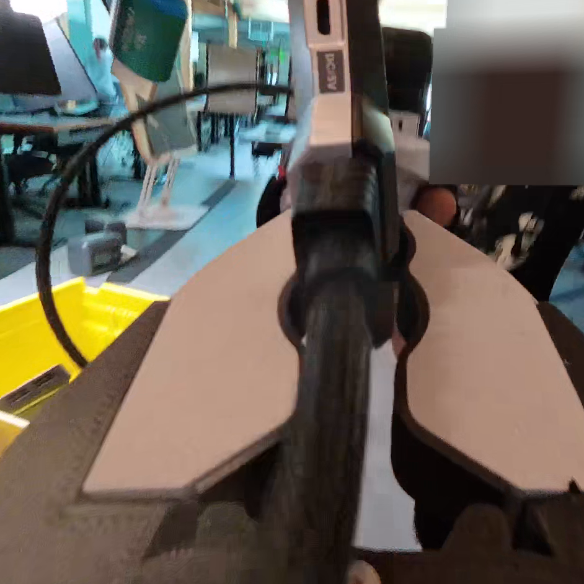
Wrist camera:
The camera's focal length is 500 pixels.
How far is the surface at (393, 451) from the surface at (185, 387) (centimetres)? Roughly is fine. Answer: Roughly 3 cm in a straight line.
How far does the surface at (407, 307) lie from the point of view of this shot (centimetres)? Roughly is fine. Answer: It's roughly 10 cm from the lens.
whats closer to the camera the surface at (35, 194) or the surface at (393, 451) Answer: That's the surface at (393, 451).
